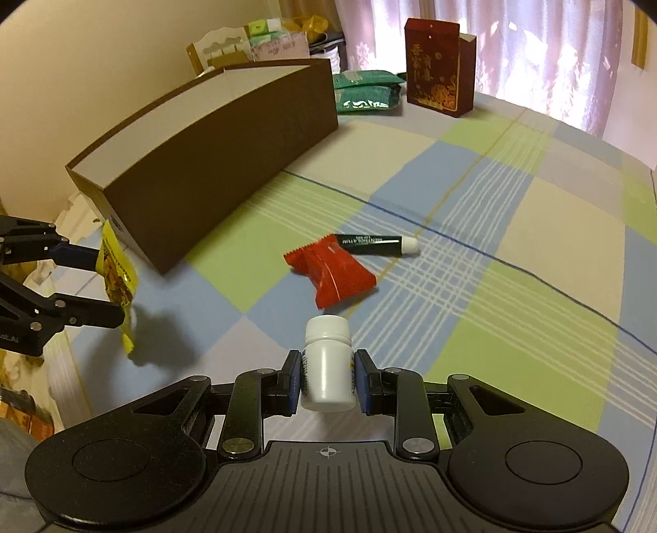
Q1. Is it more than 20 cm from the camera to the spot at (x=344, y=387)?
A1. No

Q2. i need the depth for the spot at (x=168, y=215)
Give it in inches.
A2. Roughly 10.4 in

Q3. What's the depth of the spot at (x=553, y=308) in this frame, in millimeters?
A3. Roughly 208 mm

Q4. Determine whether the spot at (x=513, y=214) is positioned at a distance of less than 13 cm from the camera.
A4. No

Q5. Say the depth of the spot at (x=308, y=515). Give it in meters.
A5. Roughly 0.038 m

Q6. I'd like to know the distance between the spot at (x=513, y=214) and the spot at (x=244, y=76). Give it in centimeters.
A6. Roughly 48.1 cm

